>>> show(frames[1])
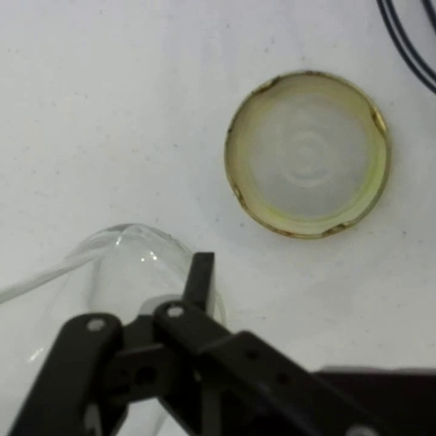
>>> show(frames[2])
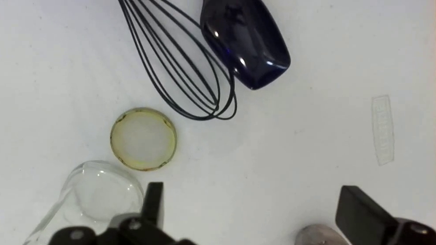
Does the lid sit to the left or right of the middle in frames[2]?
left
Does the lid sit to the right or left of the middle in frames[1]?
right
